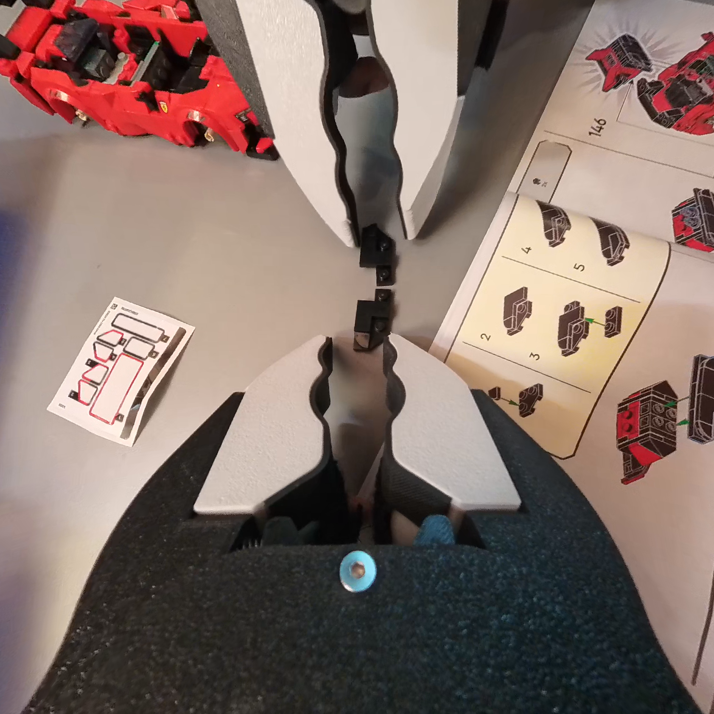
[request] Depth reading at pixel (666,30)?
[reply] 6.8 inches.
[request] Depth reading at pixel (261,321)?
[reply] 6.2 inches.
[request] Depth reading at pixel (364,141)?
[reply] 7.0 inches.
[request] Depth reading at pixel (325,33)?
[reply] 3.9 inches.
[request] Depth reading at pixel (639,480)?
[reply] 4.6 inches.
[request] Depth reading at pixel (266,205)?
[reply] 6.9 inches.
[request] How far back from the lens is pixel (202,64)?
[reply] 6.8 inches.
